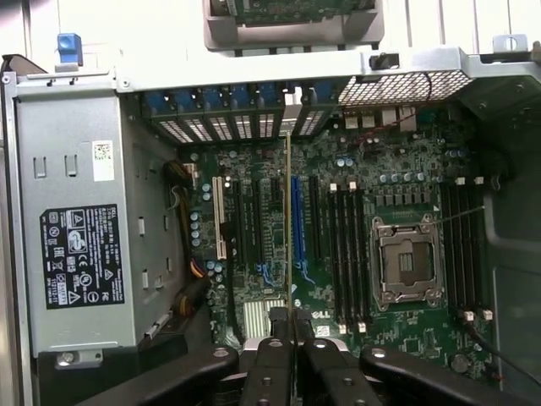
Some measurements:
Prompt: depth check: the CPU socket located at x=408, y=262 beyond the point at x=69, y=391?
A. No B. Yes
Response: B

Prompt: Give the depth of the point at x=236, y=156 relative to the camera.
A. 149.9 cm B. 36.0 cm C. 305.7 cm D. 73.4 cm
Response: B

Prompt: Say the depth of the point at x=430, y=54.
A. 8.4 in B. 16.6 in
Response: A

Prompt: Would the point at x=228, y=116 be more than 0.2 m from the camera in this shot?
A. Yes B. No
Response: A

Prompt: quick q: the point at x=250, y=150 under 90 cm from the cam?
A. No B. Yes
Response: B

